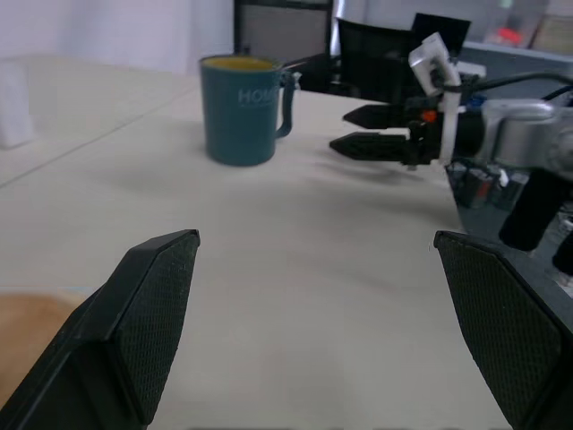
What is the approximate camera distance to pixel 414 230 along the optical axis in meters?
0.297

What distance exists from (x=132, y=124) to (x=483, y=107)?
40.0cm

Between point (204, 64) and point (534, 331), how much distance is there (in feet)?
1.082

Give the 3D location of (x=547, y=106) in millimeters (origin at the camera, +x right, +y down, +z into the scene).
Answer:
(230, -98, 307)

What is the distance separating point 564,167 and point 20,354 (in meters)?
0.406

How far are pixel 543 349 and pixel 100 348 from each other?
76 mm

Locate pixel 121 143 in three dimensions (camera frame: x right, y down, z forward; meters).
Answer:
(-0.186, -0.082, 0.394)

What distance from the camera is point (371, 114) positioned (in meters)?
0.406

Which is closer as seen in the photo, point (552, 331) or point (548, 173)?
point (552, 331)

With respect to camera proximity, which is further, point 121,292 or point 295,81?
point 295,81

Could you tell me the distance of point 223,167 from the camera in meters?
0.364

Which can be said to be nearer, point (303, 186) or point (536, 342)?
point (536, 342)

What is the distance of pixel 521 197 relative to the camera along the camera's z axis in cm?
34.3

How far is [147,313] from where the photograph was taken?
68mm

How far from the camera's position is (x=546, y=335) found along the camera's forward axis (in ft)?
0.202

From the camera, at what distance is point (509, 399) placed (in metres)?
0.065

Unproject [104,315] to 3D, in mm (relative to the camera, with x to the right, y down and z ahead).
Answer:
(-32, 17, 61)

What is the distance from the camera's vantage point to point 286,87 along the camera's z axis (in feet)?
1.263

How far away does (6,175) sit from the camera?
0.321m

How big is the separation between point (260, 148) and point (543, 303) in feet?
1.063

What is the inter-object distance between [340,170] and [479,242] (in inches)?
11.64
